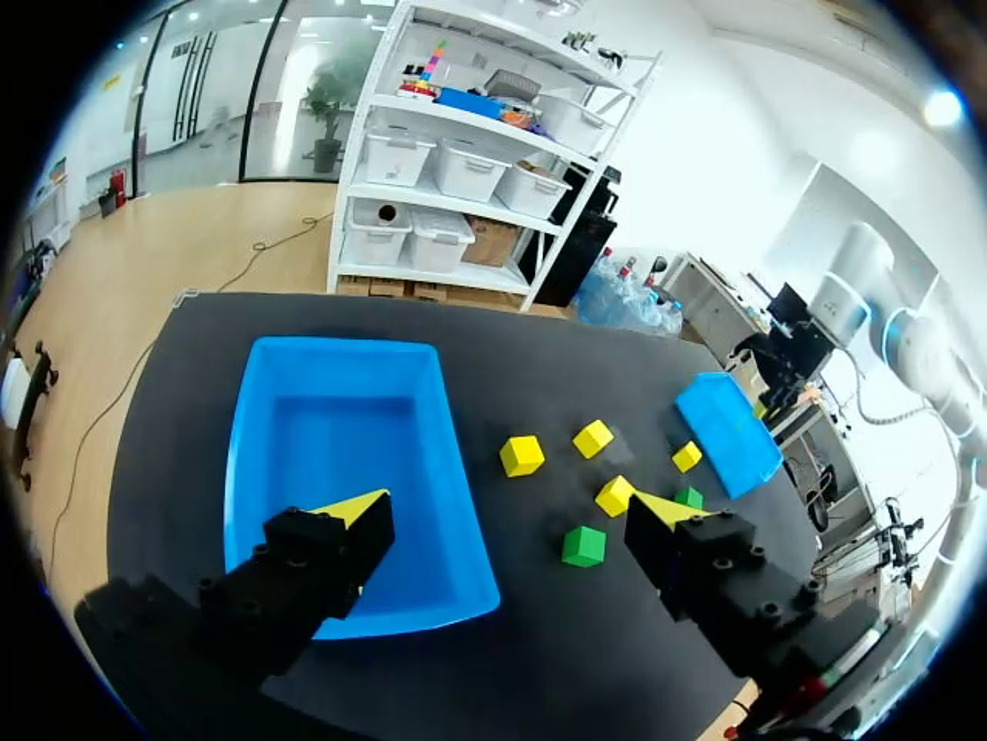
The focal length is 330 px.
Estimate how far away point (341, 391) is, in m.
0.287
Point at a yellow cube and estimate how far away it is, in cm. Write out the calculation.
Position in the image: (522, 456)
Edges: (503, 461), (540, 449)
Apparent span = sqrt((540 - 503)**2 + (461 - 449)**2) = 39 px
Physical span ~ 3.8 cm
Depth = focal length * physical span / apparent span = 330 * 3.8 / 39 = 32.2 cm
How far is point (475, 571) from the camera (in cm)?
18.9
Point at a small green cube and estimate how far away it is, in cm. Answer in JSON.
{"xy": [690, 497], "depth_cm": 35.4}
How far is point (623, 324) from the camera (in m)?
1.842
